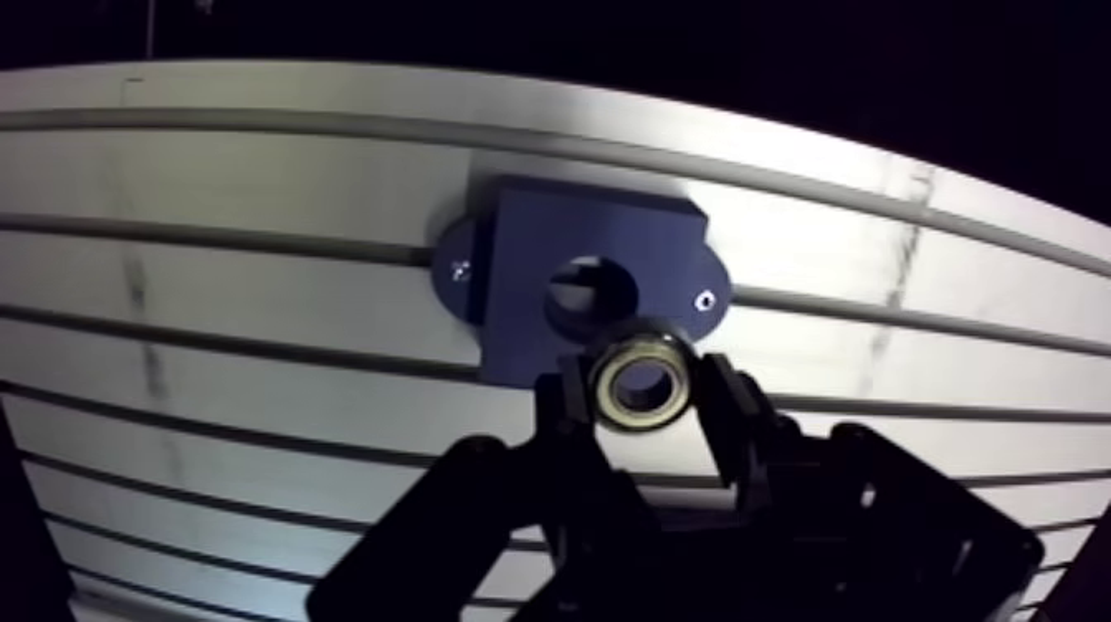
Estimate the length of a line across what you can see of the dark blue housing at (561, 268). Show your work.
True size ≈ 10.1 cm
Edges: (445, 302), (704, 228)
Apparent size = √((704 - 445)² + (302 - 228)²) = 269 px
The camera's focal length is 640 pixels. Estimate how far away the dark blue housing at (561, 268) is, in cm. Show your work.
Distance = focal length · true size / apparent size = 640 · 10.1 / 269 = 24.0 cm
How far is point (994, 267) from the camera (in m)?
0.254
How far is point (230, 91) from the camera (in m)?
0.216
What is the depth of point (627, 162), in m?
0.238
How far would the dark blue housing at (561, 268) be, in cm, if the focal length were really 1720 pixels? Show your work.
Distance = focal length · true size / apparent size = 1720 · 10.1 / 269 = 64.6 cm
